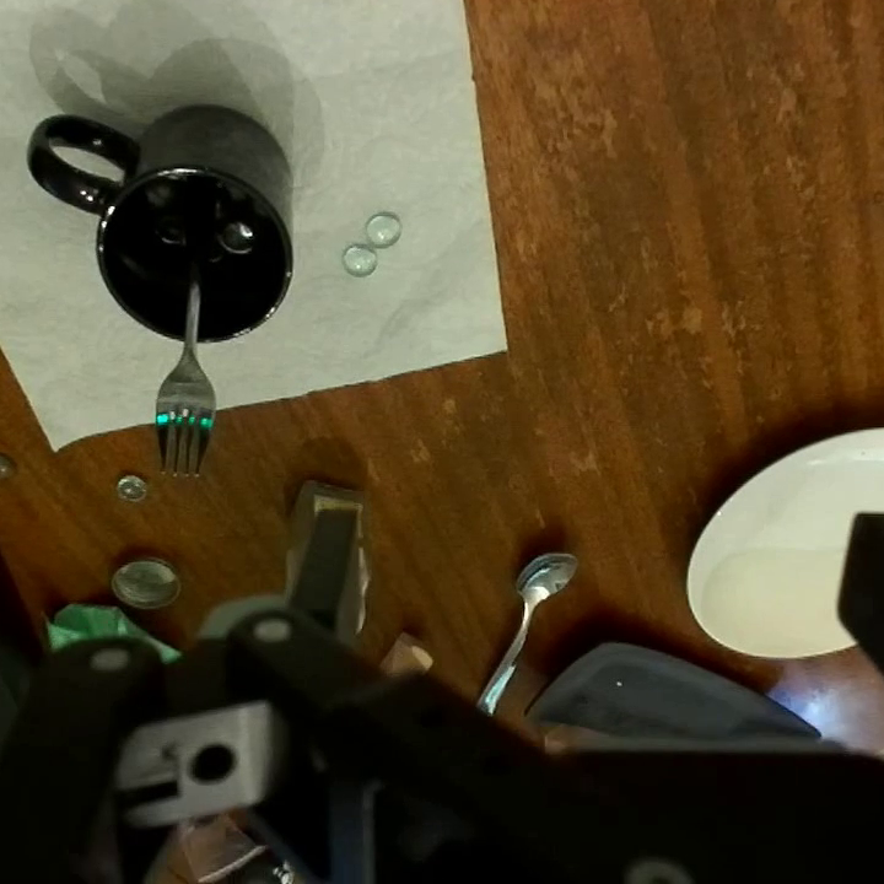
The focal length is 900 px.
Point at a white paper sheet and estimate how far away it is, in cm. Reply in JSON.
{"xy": [349, 69], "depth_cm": 43.9}
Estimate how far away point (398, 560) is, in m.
0.631
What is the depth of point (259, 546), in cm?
60.7
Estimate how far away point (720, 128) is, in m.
0.480
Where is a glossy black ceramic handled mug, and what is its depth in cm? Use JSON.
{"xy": [195, 206], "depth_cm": 42.3}
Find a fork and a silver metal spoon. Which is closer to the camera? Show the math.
Fork: at (184, 400), depth ≈ 39.0 cm
Silver metal spoon: at (550, 569), depth ≈ 62.9 cm
Comparison: 39.0 < 62.9
Closer: fork
